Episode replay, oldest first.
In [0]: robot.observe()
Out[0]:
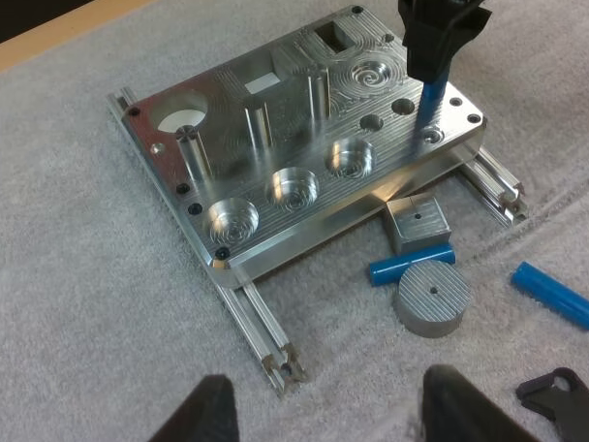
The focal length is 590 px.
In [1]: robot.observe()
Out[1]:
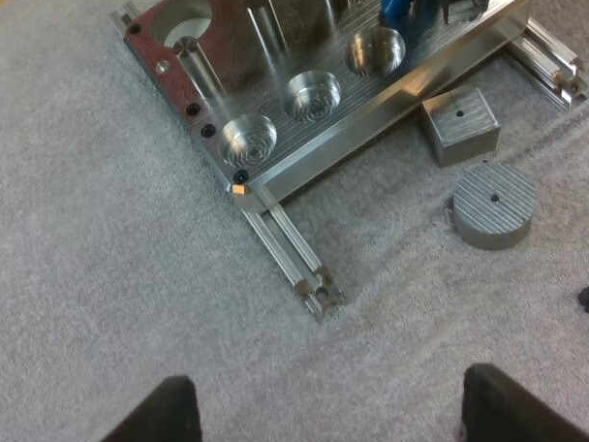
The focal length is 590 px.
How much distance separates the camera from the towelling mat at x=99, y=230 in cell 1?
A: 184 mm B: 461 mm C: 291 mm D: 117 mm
B
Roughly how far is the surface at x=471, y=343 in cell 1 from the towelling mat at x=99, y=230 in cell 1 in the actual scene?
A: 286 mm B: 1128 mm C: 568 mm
A
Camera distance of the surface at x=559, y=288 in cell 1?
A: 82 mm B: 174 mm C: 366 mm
C
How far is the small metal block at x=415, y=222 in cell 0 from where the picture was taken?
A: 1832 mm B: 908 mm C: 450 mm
C
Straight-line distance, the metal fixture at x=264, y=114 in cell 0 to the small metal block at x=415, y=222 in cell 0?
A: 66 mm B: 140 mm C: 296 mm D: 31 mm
B
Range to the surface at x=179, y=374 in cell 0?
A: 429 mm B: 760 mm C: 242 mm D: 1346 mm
A
